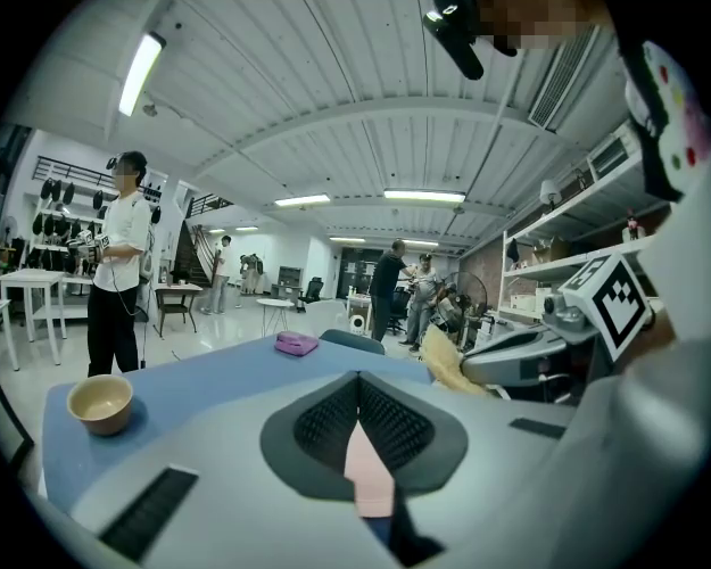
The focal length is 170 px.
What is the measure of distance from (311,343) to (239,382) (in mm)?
303

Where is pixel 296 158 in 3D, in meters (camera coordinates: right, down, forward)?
(-0.893, -1.922, 2.205)

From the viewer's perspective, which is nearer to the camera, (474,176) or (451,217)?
(474,176)

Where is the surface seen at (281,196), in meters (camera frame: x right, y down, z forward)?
(-1.611, -1.938, 3.356)

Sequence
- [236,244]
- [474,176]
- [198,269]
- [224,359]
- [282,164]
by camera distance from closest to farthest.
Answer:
[224,359] → [474,176] → [282,164] → [198,269] → [236,244]

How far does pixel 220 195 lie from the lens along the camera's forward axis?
273.2 cm

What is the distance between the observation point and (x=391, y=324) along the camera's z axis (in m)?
4.009

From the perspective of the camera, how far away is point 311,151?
205.4cm

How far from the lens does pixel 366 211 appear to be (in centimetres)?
375.8

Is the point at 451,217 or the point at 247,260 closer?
the point at 451,217

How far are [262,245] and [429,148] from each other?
483.0 centimetres

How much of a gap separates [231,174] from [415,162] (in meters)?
3.167

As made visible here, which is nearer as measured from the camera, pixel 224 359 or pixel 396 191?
pixel 224 359

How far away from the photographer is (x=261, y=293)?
15.184 ft

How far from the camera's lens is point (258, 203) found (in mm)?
3678

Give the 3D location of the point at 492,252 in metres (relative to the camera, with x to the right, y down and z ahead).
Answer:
(3.138, -0.753, 3.335)

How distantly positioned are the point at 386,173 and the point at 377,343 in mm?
2659

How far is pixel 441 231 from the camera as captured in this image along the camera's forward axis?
426.7cm

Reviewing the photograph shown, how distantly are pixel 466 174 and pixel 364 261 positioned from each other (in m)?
3.210

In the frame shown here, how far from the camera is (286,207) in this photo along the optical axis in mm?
3722

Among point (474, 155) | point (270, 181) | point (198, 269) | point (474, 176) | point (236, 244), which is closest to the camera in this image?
point (474, 155)

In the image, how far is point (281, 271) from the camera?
4691 mm

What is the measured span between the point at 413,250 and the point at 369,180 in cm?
261.9
